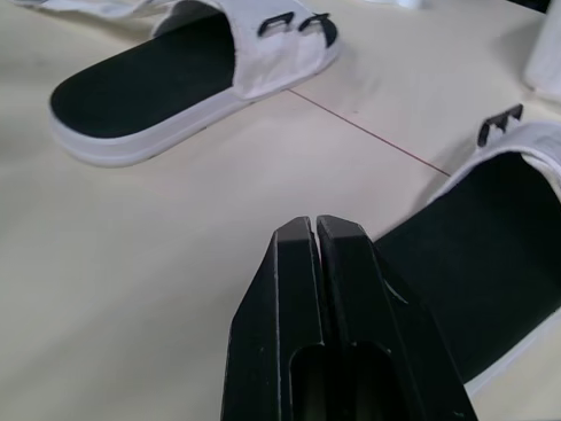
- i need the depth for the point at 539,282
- 194 millimeters.
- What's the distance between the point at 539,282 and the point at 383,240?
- 69 millimeters.
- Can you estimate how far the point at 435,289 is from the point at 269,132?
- 150 millimeters.
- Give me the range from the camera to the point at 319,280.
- 72 millimeters.
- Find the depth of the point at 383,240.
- 204 millimeters.
